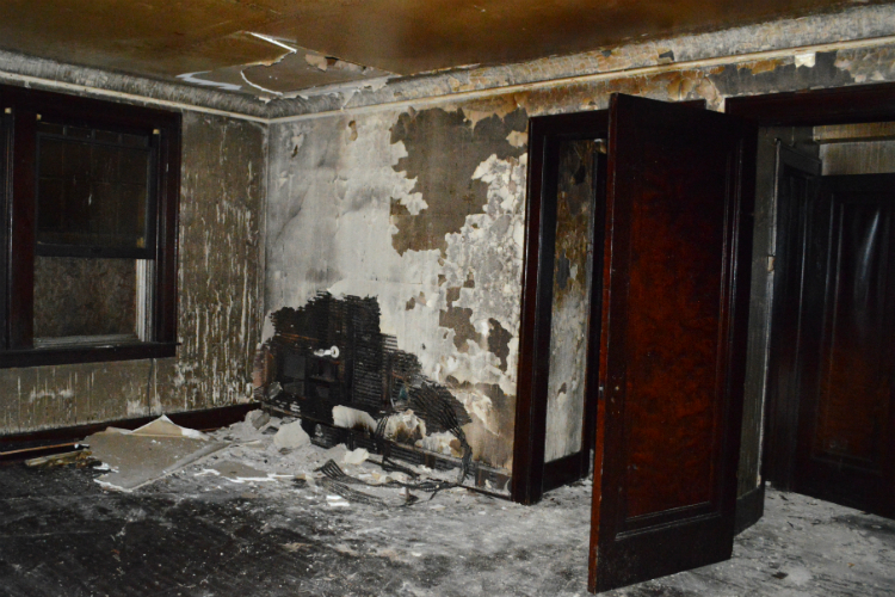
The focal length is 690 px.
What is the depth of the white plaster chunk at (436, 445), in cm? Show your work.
Endpoints: (415, 443), (452, 453)
True size ≈ 24.6 cm
Size in pixels = √((452 − 415)² + (453 − 443)²) = 38 px
Depth = focal length × true size / size in pixels = 690 × 24.6 / 38 = 446.7 cm
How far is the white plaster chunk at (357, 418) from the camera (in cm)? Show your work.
Endpoints: (332, 414), (377, 424)
True size ≈ 32.9 cm
Size in pixels = √((377 − 332)² + (424 − 414)²) = 46 px
Depth = focal length × true size / size in pixels = 690 × 32.9 / 46 = 493.5 cm
